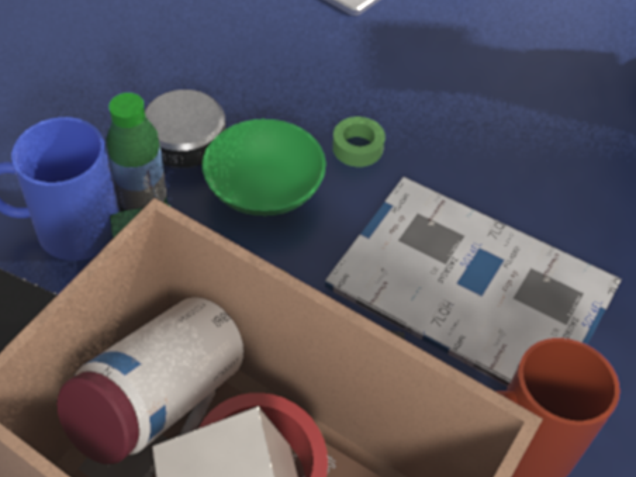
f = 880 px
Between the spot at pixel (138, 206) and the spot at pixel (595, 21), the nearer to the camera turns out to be the spot at pixel (138, 206).
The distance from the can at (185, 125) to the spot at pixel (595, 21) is 0.500 m.
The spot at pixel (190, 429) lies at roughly 0.669 m from the camera.
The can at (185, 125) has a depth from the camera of 0.862 m.
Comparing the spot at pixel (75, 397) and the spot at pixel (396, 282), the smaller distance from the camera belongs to the spot at pixel (75, 397).
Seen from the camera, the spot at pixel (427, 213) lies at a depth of 0.843 m.
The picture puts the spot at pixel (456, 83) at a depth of 0.965 m.
